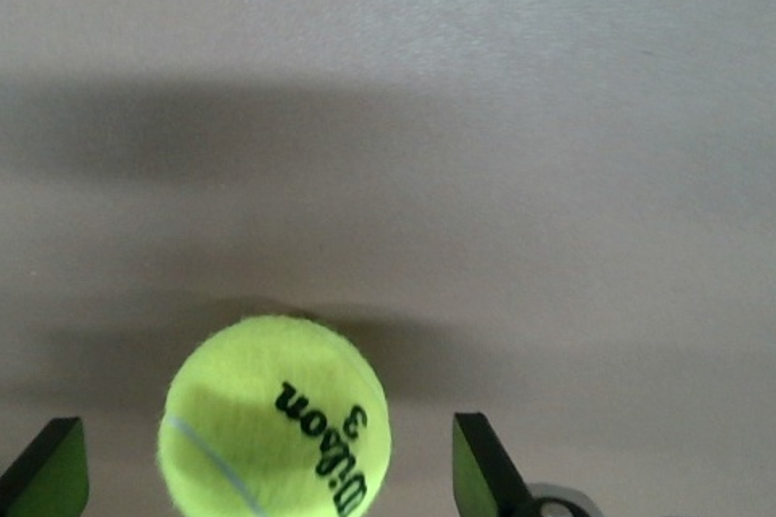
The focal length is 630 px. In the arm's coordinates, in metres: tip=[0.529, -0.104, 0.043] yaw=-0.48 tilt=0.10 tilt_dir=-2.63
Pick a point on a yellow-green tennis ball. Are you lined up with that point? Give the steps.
Yellow-green tennis ball: at (274, 435)
Where the gripper would land: (271, 440)
Error right in the image ≈ 0.002 m
Error up in the image ≈ 0.003 m
Image right, in the arm's axes = (cos(yaw), sin(yaw)) = (cos(-0.48), sin(-0.48)) = (0.887, -0.462)
Image up, in the arm's axes = (-sin(yaw), cos(yaw)) = (0.462, 0.887)
Move = error right × image right + error up × image up = 0.002 × (0.887, -0.462) + 0.003 × (0.462, 0.887) = (0.003, 0.002) m
Target = tip + move = (0.529, -0.104) + (0.003, 0.002) = (0.532, -0.102) m
Distance to move = √(0.003² + 0.002²) = 0.004 m
Lined up (within 0.02 m)? 0.004 < 0.02, so yes
